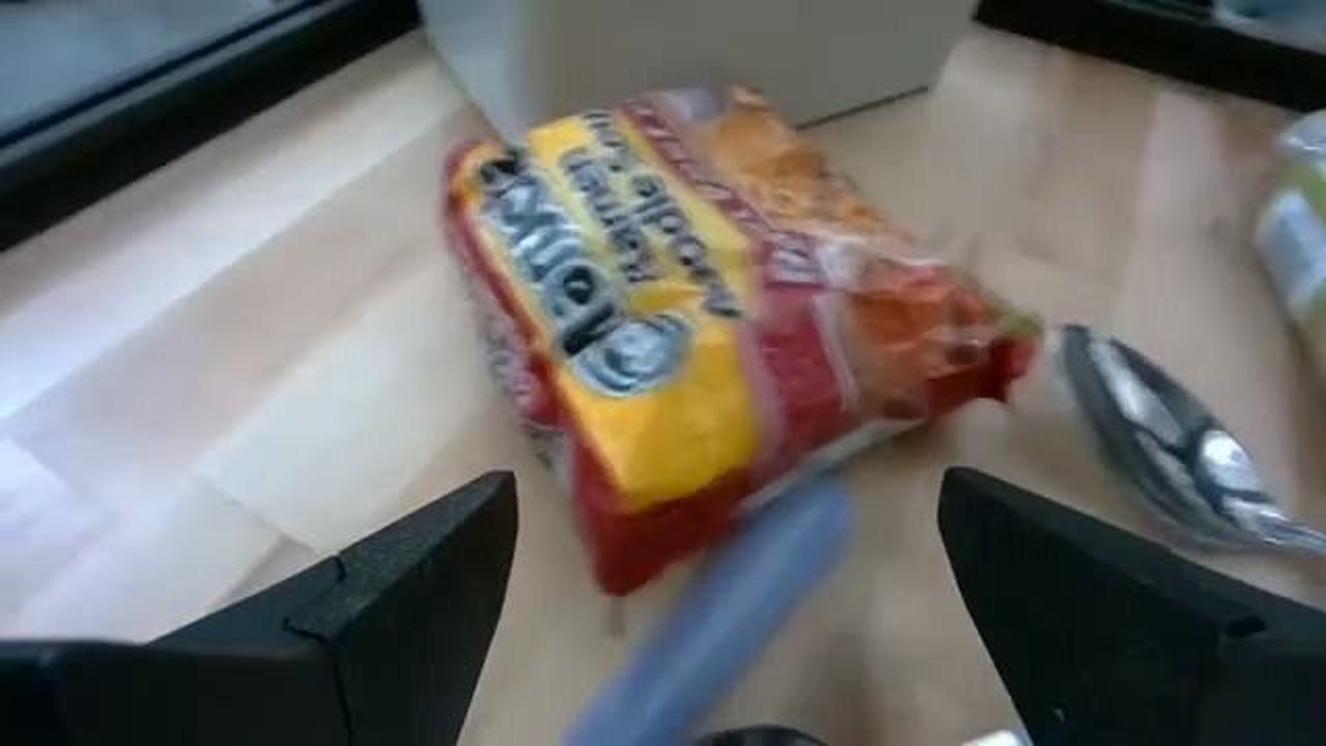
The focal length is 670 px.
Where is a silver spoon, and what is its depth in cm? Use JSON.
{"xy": [1171, 434], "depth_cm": 14.4}
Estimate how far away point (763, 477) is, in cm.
12.5
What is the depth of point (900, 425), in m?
0.144
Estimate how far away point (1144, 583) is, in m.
0.066
